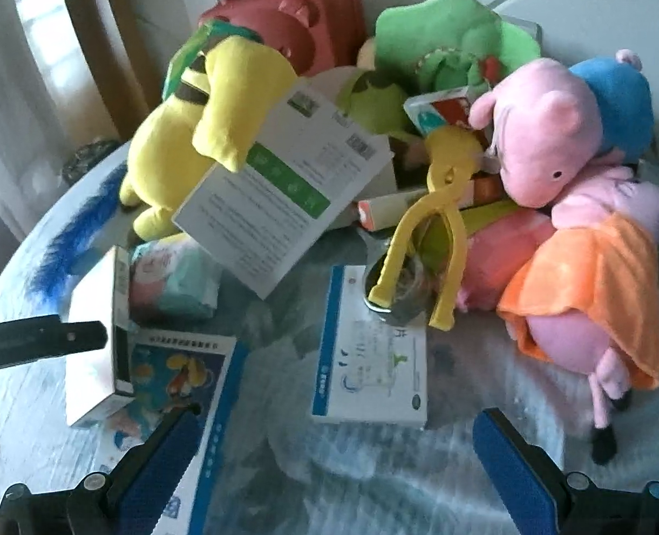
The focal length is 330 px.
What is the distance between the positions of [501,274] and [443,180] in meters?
0.086

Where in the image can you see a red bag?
(290,4)

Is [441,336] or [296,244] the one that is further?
[296,244]

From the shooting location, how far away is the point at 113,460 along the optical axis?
0.173 metres

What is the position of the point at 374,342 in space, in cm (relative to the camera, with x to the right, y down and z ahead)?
(2.9, 4.9, 21.2)

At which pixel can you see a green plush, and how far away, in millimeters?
[440, 47], 259 millimeters

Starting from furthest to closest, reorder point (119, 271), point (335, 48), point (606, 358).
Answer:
1. point (335, 48)
2. point (119, 271)
3. point (606, 358)

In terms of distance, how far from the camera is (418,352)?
0.201 meters

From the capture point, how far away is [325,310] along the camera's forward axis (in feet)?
0.771

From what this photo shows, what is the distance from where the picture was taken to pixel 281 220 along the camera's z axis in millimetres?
253

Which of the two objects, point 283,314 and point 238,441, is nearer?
point 238,441

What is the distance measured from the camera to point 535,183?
206mm

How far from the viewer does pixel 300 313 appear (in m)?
0.255

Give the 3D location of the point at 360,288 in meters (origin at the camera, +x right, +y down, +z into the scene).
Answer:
(0.023, 0.016, 0.243)

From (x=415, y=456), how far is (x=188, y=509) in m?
0.148

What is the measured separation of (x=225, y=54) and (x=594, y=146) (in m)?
0.296

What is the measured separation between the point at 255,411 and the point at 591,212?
0.888 ft

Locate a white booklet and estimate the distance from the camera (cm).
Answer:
(284, 187), 25.1 cm

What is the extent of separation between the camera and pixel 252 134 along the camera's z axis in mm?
231

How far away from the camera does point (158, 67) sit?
2.286 feet
